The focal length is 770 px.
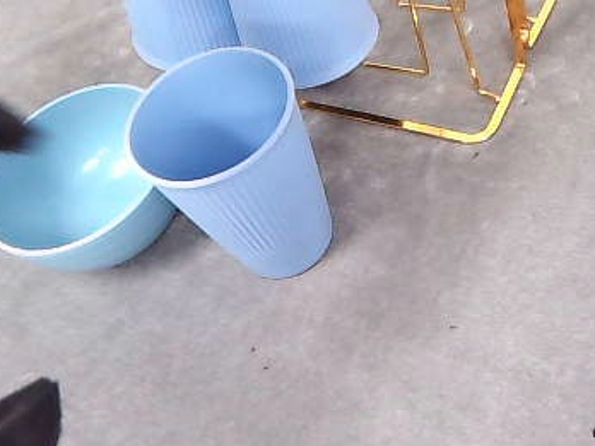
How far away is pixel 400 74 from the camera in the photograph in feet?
1.554

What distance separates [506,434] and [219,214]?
0.160 meters

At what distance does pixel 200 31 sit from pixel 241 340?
0.594 ft

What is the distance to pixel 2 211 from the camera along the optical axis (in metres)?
0.456

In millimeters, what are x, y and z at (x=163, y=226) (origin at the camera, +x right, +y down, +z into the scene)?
(-76, 2, 444)

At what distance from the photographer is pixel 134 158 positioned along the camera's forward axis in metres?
0.346

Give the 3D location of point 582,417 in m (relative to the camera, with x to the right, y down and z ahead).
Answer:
(0.122, 0.084, 0.326)

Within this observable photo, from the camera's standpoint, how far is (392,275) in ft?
1.303

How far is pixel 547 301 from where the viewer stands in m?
0.360

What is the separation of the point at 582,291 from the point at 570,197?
2.14 inches

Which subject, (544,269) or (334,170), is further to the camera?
(334,170)

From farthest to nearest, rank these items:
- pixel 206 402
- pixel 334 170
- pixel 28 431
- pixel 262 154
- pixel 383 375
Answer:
1. pixel 334 170
2. pixel 206 402
3. pixel 383 375
4. pixel 262 154
5. pixel 28 431

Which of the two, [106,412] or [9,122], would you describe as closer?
[9,122]

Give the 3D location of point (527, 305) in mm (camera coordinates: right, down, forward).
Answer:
(110, 39, 362)

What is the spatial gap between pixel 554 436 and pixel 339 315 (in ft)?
0.396

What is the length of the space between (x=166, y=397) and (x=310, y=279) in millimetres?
96

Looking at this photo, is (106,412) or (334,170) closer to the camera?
(106,412)

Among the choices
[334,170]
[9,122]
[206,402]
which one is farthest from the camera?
[334,170]

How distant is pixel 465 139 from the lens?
42.8 centimetres

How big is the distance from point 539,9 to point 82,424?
0.354 metres

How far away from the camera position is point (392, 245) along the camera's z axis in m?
0.407

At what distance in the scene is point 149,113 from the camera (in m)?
0.365

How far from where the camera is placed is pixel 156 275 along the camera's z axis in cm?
45.1
